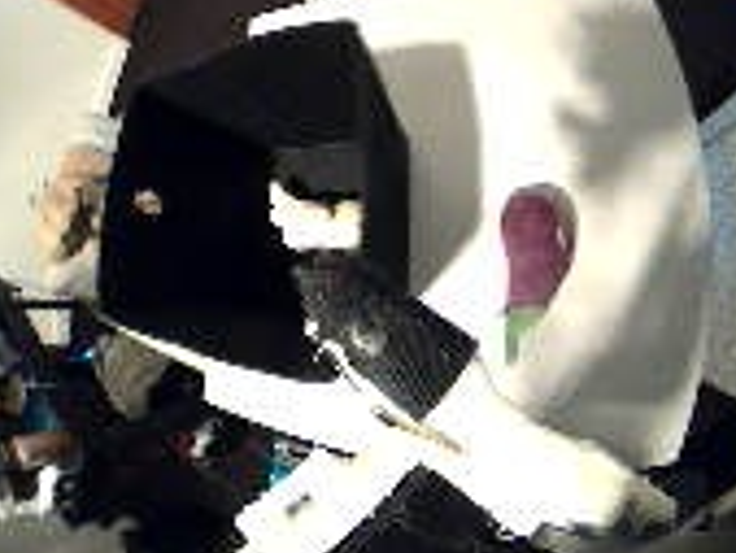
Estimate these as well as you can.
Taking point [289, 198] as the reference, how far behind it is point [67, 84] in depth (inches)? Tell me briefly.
Approximately 38.4 in.
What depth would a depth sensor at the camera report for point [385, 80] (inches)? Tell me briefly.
Somewhere near 18.6 in.
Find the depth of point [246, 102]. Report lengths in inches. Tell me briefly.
Close to 13.1 in.
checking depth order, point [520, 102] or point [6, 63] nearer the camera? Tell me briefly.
Point [520, 102].
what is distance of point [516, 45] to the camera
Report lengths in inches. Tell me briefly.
About 16.4 in.
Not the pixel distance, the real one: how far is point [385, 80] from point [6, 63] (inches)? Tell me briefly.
The distance is about 99.7 in.
